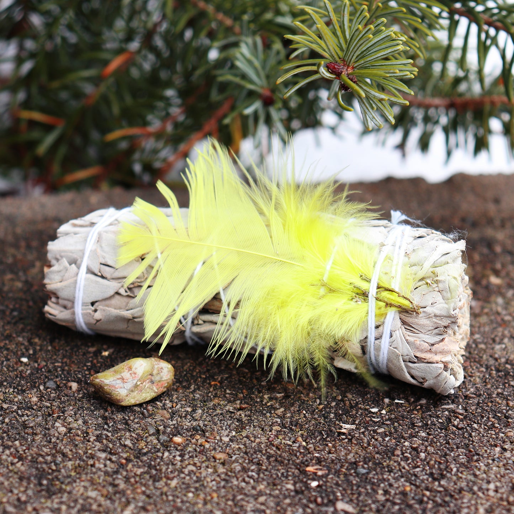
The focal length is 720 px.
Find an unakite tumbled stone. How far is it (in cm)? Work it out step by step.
Location: (133, 381)
Edges: (94, 388), (174, 372)
Size in pixels = √((174 − 94)² + (388 − 372)²) = 82 px
True size ≈ 1.9 cm
Depth = focal length × true size / size in pixels = 720 × 1.9 / 82 = 16.7 cm
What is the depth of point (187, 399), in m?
0.171
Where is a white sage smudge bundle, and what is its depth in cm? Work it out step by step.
Location: (374, 350)
Edges: (47, 276), (466, 319)
Size in pixels = √((466 − 47)² + (319 − 276)²) = 421 px
True size ≈ 10.2 cm
Depth = focal length × true size / size in pixels = 720 × 10.2 / 421 = 17.4 cm
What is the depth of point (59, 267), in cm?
18.2
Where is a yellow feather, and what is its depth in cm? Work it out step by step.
Location: (260, 265)
Edges: (122, 224), (408, 308)
Size in pixels = √((408 − 122)² + (308 − 224)²) = 298 px
True size ≈ 7.2 cm
Depth = focal length × true size / size in pixels = 720 × 7.2 / 298 = 17.4 cm
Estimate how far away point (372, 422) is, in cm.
16.5
